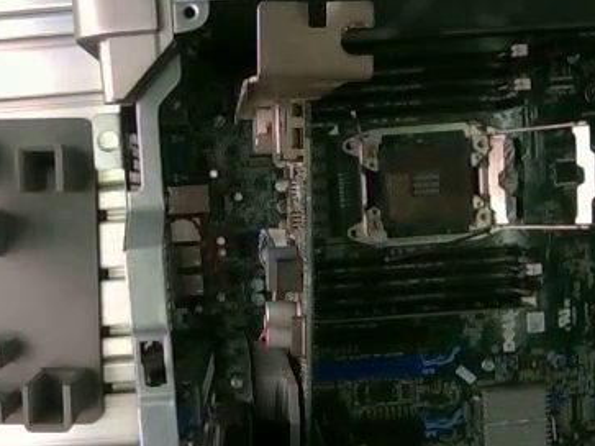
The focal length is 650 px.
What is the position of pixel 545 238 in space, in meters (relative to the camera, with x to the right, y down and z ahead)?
(0.159, 0.010, 0.427)

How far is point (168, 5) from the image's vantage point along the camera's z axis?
0.262 metres

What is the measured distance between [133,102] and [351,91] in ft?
0.574

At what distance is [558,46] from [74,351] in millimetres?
371

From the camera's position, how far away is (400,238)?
0.419 meters

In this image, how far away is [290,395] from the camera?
0.469ft

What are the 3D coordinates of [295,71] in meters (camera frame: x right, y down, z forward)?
(0.000, -0.030, 0.130)

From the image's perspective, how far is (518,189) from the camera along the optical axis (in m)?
0.425

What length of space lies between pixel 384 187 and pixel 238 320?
127 millimetres

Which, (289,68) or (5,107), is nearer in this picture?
(289,68)

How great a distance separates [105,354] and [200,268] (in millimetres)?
100

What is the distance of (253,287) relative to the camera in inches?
16.34

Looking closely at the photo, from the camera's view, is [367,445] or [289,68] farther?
[367,445]

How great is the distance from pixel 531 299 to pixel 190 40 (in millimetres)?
265

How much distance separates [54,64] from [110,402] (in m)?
0.233

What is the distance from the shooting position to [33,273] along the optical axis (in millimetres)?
425

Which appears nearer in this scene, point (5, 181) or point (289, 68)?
point (289, 68)

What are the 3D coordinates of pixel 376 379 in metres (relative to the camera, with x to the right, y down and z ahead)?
(0.051, 0.103, 0.425)

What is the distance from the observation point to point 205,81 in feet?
1.345

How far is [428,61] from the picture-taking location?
41.5 cm

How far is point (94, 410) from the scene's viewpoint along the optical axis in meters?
0.428
